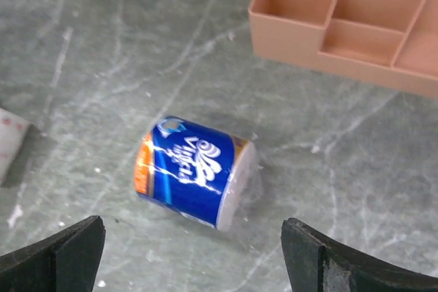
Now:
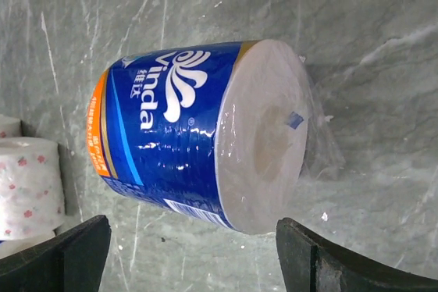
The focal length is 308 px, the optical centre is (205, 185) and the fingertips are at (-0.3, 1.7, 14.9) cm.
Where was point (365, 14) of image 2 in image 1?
[287, 128]
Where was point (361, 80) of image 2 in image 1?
[280, 155]
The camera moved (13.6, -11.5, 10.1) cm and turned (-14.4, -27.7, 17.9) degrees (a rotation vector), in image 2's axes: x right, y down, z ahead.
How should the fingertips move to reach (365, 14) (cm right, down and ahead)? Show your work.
Same point in image 1: (287, 128)
Lens distortion: small
Without the rotation = (287, 128) rotated by (14.4, 27.7, -17.9) degrees = (459, -54)
Shift in x = 459 - 365 = 94 px
Pixels from centre = 459 - 205 = 254 px
Depth = (focal length * move right - pixels from centre * move ahead) / shift = (308 * 13.6 - 254 * 10.1) / 94 = (4188.8 - 2565.4) / 94 = 1623.4 / 94 = 17.3 cm
Right of the camera: about 9.2 cm
Down from the camera: about -9.8 cm
Offset = (right, down, depth) - fingertips = (9.2, -9.8, 17.3) - (-0.3, 1.7, 14.9) = (9.5, -11.5, 2.4) cm
Is that point where the fingertips would close? no
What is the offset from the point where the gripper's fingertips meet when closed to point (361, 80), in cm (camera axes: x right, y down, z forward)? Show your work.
Same point in image 1: (280, 155)
Lens distortion: small
Without the rotation = (280, 155) rotated by (14.4, 27.7, -17.9) degrees = (455, -9)
Shift in x = 455 - 361 = 94 px
Pixels from centre = 455 - 205 = 250 px
Depth = (focal length * move right - pixels from centre * move ahead) / shift = (308 * 13.6 - 250 * 10.1) / 94 = (4188.8 - 2525) / 94 = 1663.8 / 94 = 17.7 cm
Right of the camera: about 9.1 cm
Down from the camera: about -6.1 cm
Offset = (right, down, depth) - fingertips = (9.1, -6.1, 17.7) - (-0.3, 1.7, 14.9) = (9.4, -7.8, 2.8) cm
Is that point where the fingertips would close? no
